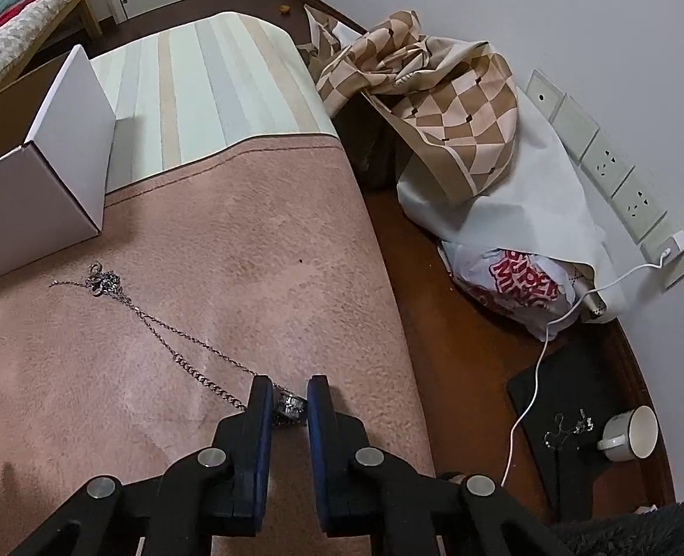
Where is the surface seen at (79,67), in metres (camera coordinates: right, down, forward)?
(-0.150, -0.131, 0.147)

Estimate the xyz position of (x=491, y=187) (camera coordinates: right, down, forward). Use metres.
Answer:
(0.253, -0.151, 0.558)

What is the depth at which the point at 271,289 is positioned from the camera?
0.15m

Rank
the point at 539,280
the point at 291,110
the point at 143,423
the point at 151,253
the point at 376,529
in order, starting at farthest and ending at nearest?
the point at 539,280
the point at 291,110
the point at 151,253
the point at 143,423
the point at 376,529

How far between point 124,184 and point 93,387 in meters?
0.12

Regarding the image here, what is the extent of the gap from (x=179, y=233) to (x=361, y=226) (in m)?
0.09

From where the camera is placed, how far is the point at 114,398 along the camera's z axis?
0.394 ft

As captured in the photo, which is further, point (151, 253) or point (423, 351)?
point (423, 351)

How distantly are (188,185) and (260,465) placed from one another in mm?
152

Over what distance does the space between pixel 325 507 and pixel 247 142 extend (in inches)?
7.33

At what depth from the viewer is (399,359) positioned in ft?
0.46

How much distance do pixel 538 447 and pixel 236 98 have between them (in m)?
0.63

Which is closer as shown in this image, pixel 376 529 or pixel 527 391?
pixel 376 529

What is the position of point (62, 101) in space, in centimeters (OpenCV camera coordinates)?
(-13.6, -9.3, 12.6)

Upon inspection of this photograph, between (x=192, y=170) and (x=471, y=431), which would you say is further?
(x=471, y=431)

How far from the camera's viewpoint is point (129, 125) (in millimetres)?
206

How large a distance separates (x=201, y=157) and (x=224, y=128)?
0.091ft

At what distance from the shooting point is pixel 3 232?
0.12 meters

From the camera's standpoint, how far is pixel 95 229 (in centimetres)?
15.5

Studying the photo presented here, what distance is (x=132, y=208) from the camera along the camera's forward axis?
16.8 centimetres

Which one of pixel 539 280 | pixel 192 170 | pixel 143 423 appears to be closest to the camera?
pixel 143 423

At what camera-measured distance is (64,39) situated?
1366 millimetres

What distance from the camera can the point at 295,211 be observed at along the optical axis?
16.9 cm
